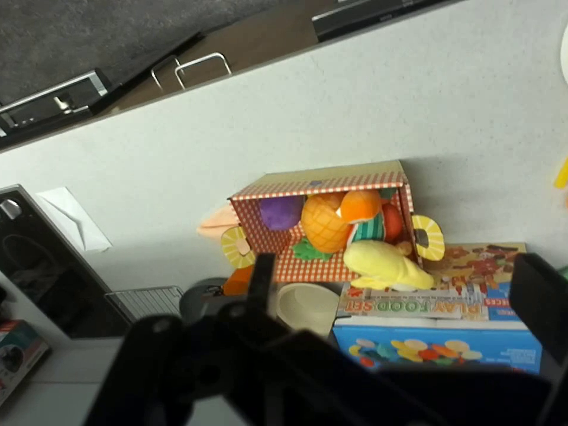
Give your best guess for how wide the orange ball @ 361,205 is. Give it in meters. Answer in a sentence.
Measured across, the orange ball @ 361,205 comes to 0.059 meters.

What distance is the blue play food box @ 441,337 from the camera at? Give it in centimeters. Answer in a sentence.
From the lens, the blue play food box @ 441,337 is about 62.6 centimeters away.

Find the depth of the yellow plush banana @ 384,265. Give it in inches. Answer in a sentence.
The yellow plush banana @ 384,265 is at a depth of 23.8 inches.

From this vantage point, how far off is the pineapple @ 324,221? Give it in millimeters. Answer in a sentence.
In this image, the depth of the pineapple @ 324,221 is roughly 634 millimeters.

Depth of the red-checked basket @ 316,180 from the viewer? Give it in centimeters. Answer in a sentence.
The red-checked basket @ 316,180 has a depth from the camera of 65.2 centimeters.

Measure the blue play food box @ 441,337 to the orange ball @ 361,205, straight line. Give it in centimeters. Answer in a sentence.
The distance from the blue play food box @ 441,337 to the orange ball @ 361,205 is 22.7 centimeters.

